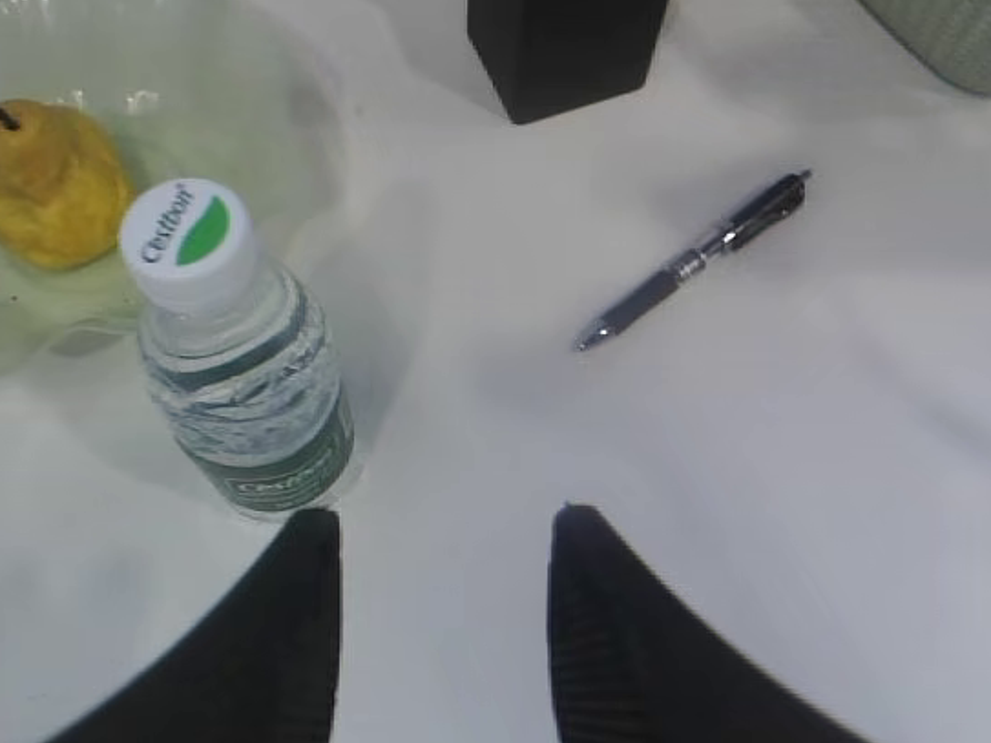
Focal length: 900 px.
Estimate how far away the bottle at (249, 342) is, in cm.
26.3
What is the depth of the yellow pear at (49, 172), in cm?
38.9
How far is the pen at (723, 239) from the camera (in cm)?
43.9
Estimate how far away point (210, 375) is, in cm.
25.2
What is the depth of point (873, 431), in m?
0.380
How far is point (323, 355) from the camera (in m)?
0.281
